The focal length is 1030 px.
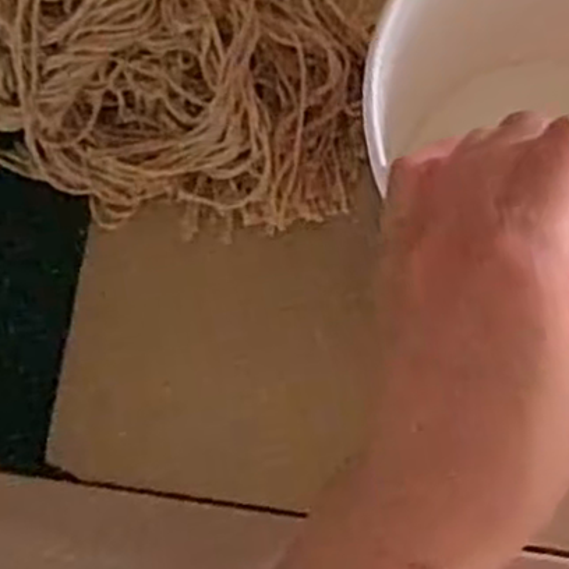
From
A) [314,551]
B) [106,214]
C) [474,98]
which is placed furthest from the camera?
[106,214]

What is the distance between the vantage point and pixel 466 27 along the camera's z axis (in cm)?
38.2

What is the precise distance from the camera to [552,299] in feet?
0.809

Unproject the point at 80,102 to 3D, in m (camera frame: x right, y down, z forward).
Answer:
(-0.087, -0.078, 0.437)

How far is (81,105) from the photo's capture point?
1.436 feet

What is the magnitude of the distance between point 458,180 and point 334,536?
122 mm

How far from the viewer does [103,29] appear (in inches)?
16.02

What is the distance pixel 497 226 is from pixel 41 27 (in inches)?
9.35

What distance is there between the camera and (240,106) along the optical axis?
41.8cm

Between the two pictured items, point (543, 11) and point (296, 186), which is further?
point (296, 186)

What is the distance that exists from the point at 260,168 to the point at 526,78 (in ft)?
0.380

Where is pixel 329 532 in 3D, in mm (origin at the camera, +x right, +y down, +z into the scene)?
(14, 77, 324)

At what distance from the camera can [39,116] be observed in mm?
426

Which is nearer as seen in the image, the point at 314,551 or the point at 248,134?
the point at 314,551

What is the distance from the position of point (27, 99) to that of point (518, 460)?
10.31 inches

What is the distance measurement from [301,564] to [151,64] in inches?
8.42

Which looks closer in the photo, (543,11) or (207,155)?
(543,11)

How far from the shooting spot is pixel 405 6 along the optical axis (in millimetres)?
327

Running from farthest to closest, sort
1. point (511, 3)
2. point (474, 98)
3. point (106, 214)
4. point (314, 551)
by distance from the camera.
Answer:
point (106, 214), point (474, 98), point (511, 3), point (314, 551)

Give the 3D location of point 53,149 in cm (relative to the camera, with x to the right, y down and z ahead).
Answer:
(-9.9, -5.8, 44.0)

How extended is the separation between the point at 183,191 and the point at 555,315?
23.2 centimetres

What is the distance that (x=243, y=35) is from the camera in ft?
1.343

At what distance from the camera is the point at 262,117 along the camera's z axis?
1.419 ft
